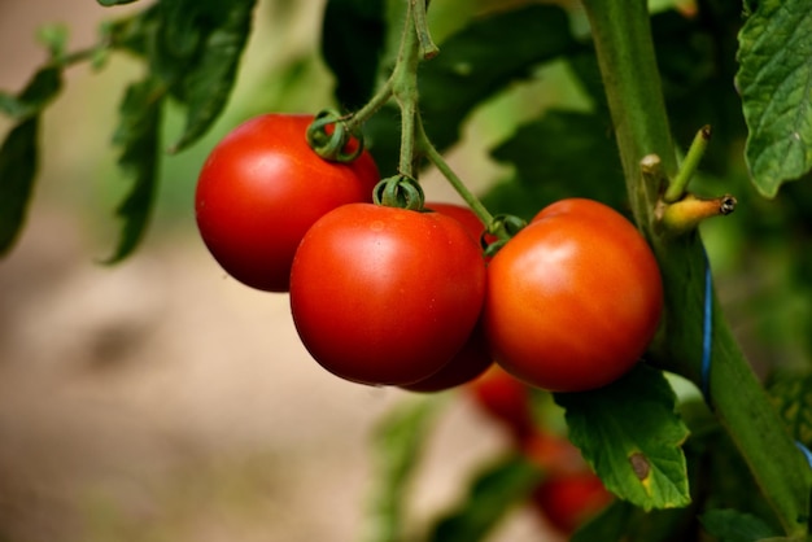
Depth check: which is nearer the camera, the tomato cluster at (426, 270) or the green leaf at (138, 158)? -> the tomato cluster
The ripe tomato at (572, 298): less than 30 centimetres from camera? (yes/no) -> no
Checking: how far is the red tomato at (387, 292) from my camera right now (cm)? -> about 62.0 centimetres
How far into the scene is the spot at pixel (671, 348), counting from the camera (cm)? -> about 68.5 centimetres
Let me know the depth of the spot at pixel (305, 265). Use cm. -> about 63.0 centimetres
